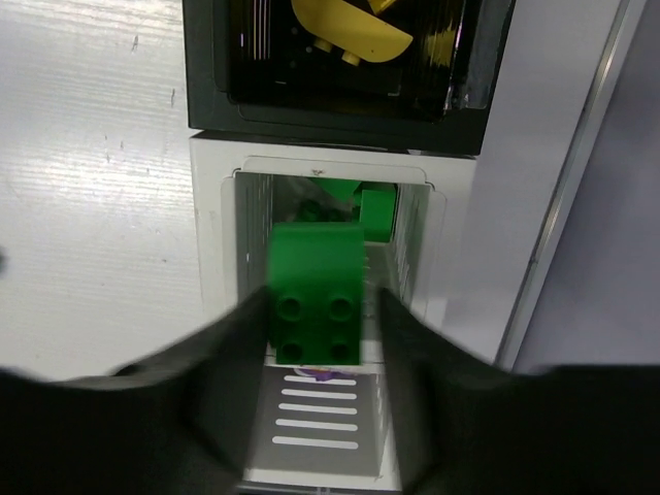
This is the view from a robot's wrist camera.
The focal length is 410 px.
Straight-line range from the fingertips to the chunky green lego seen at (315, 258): 0.8in.
